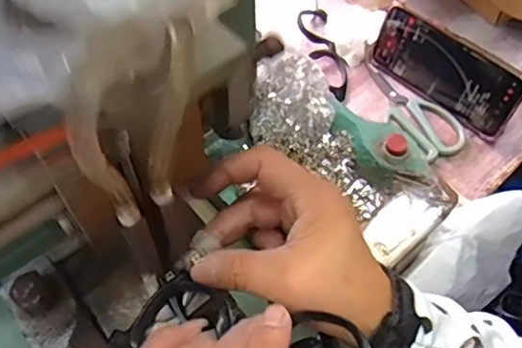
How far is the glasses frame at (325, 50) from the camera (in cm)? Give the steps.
Edges: (307, 9), (344, 101)
Actual size ≈ 11.5 cm
Apparent size = √((344 − 307)² + (101 − 9)²) = 99 px
Focal length ≈ 560 px
Distance from the camera = focal length × actual size / apparent size = 560 × 11.5 / 99 = 65.1 cm
